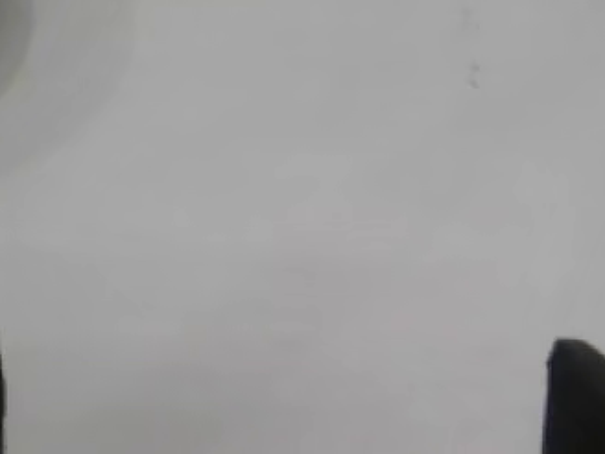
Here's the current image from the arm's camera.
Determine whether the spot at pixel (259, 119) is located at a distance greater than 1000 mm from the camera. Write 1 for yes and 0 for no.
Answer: 0
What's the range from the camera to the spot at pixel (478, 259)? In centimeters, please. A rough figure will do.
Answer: 41 cm
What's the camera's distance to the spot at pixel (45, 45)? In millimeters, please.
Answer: 487 mm
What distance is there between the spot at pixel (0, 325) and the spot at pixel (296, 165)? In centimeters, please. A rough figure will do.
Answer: 15 cm
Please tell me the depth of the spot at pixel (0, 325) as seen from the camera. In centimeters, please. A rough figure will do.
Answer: 39 cm
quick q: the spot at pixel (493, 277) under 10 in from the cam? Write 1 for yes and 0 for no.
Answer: 0
